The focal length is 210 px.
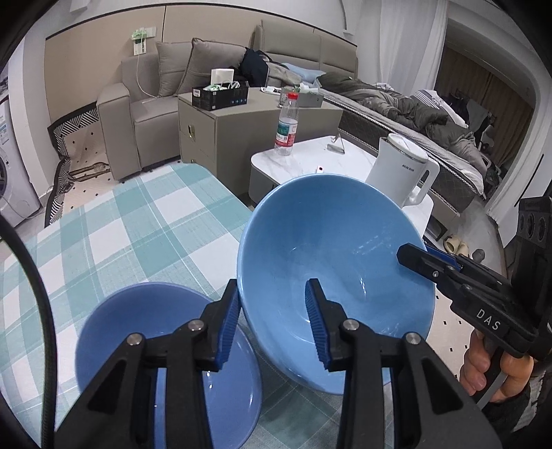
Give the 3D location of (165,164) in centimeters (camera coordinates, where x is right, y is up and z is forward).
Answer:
(-69.6, 41.3, 117.9)

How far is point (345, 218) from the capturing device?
187mm

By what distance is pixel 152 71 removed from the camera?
106.2cm

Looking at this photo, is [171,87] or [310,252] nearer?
[310,252]

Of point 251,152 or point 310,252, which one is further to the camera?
point 251,152

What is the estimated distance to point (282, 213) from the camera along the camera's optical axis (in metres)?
0.163

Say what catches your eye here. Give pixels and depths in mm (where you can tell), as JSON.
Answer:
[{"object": "grey cabinet", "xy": [242, 135], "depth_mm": 688}, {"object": "large light blue bowl", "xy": [328, 242], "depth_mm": 196}, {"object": "darker blue bowl", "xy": [145, 332]}, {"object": "checked table", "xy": [138, 221], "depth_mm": 322}]

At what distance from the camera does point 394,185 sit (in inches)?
20.13

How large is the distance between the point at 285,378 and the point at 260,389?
0.095 m

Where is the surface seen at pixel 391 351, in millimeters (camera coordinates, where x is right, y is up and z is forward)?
(46, -48, 64)

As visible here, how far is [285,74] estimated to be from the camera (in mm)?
1223

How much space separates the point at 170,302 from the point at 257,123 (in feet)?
2.261

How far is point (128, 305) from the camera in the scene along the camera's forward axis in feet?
0.525

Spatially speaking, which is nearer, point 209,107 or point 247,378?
point 247,378

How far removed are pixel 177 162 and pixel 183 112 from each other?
48.8 cm

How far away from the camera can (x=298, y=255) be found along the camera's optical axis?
0.187m

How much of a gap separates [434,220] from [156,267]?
1517 millimetres

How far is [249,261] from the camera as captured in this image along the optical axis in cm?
13.7
